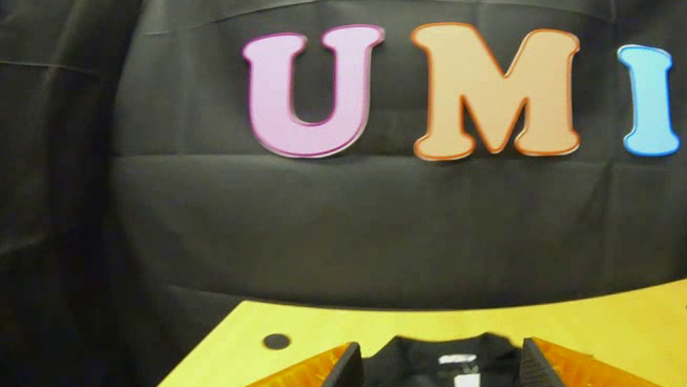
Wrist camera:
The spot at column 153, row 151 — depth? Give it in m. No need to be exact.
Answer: 0.56m
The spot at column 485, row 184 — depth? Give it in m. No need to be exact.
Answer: 0.42m
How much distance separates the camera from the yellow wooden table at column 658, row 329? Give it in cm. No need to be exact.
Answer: 27cm
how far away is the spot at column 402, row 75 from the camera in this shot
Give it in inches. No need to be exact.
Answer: 17in
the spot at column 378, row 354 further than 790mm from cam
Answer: no
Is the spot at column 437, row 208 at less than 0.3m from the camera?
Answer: no
